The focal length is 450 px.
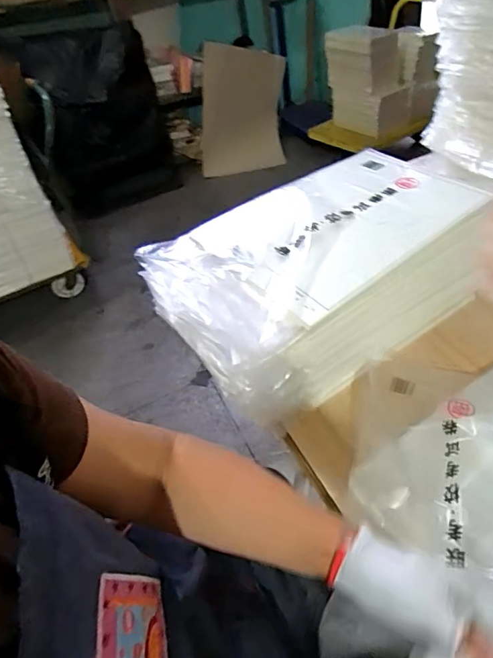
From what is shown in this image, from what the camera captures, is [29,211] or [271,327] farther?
[29,211]

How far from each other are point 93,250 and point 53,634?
8.094 ft

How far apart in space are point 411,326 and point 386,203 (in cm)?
21.1

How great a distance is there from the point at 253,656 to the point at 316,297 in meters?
0.377

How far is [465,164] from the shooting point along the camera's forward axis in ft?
3.275

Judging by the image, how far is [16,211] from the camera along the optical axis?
2.010 meters

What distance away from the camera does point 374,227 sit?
0.612 meters

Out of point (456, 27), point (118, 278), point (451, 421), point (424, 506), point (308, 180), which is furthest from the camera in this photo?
point (118, 278)

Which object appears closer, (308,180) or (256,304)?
(256,304)

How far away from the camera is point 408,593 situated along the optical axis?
0.329m

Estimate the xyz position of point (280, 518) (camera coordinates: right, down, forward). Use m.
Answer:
(0.033, 0.158, 0.391)

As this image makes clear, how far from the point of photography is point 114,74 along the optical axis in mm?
2370

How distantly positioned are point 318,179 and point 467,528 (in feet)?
1.776

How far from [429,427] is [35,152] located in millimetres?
2217

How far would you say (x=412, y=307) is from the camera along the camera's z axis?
68.3cm

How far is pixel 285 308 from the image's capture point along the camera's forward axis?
0.530m

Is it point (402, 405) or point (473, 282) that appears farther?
point (473, 282)

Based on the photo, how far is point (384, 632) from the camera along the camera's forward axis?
14.76 inches

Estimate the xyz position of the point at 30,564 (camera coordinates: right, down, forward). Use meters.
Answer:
(-0.101, 0.113, 0.247)

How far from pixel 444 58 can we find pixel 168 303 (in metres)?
0.866

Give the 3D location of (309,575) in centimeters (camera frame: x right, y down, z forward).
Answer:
(5.8, 20.5, 38.9)

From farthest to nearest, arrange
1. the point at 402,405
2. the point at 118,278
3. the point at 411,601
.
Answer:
1. the point at 118,278
2. the point at 402,405
3. the point at 411,601

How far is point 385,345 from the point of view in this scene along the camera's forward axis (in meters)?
0.714
